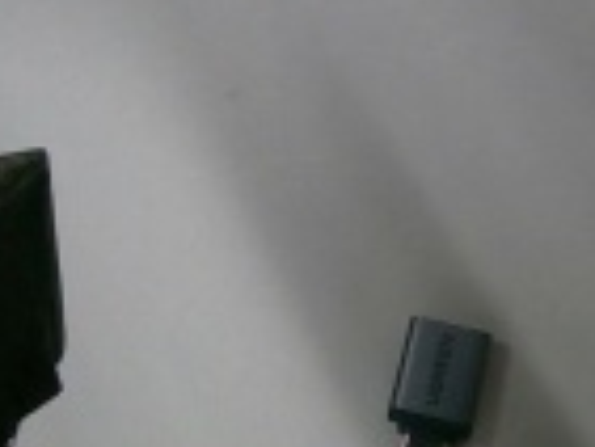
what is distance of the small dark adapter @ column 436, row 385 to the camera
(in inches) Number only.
6.3
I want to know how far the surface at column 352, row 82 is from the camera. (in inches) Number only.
7.4
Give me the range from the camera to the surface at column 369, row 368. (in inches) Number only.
6.7
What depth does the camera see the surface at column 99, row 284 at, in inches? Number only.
7.3
